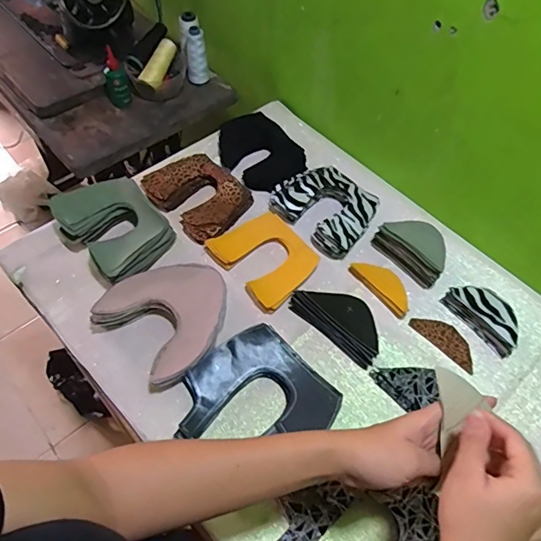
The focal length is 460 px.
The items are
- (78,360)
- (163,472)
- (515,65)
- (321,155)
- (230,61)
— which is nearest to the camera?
(163,472)

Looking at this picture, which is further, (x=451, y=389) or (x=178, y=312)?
(x=178, y=312)

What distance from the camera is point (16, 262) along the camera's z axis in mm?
728

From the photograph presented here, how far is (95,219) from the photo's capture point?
724mm

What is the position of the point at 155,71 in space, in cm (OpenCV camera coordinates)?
(-24.0, -41.5, 95.8)

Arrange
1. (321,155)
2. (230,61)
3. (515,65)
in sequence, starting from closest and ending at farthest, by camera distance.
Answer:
(515,65), (321,155), (230,61)

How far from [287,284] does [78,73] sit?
685mm

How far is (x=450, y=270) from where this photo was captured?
2.477 feet

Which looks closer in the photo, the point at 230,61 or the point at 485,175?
the point at 485,175

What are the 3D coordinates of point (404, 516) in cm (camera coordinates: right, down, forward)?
(15.5, 28.5, 53.1)

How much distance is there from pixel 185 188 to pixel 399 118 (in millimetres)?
380

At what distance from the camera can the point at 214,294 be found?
659 millimetres

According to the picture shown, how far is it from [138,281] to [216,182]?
0.800 feet

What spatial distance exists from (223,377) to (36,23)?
0.985 meters

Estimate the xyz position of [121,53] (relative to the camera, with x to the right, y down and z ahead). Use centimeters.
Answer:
(-33.3, -48.7, 103.1)

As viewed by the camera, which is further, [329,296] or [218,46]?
[218,46]

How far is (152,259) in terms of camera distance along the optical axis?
72.8 centimetres

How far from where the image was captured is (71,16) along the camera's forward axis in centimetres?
92.3

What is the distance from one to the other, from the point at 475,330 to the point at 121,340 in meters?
0.527

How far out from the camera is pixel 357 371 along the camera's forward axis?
65.6cm

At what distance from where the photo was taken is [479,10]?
580 millimetres

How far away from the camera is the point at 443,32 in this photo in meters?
0.627

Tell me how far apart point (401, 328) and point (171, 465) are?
0.430 meters
